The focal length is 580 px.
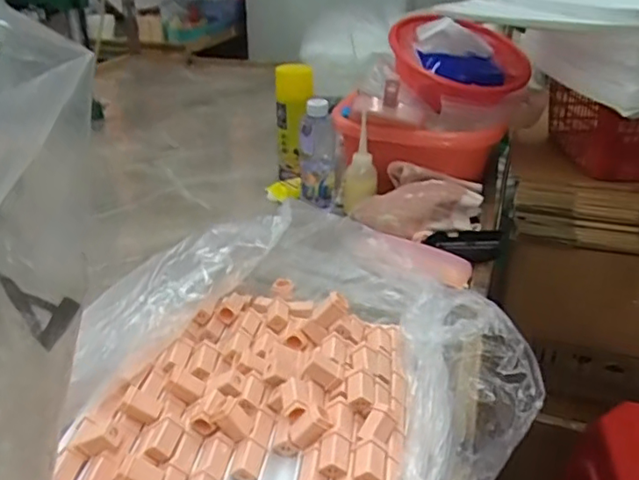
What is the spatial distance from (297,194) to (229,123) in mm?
557

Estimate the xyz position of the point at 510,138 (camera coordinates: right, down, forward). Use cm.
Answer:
(32.0, -17.0, 98.1)

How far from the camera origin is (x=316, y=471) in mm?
484

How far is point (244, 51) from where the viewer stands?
8.131ft

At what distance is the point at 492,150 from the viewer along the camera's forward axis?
0.88 meters

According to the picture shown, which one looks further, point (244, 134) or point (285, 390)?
point (244, 134)

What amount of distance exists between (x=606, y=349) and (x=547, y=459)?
240 mm

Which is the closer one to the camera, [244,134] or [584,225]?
[584,225]

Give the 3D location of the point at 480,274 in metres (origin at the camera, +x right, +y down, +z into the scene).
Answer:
(0.204, 0.044, 0.742)

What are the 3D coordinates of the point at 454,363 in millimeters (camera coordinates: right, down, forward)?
(140, 128, 607)

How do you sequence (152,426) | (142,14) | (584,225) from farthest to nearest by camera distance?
(142,14) > (584,225) > (152,426)

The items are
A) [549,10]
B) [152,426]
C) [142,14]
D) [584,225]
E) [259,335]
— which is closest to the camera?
[152,426]

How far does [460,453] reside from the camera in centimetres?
48.5

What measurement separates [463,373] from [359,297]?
0.17 meters

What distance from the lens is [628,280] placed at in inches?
33.00

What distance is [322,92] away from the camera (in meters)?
1.48

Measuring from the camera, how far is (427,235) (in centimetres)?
80.8

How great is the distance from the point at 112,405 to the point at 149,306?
99 mm

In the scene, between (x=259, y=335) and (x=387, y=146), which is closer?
(x=259, y=335)

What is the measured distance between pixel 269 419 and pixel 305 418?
0.152 ft

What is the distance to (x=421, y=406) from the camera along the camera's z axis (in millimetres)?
505

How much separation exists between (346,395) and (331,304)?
10.1cm

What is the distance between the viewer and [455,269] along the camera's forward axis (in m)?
0.74
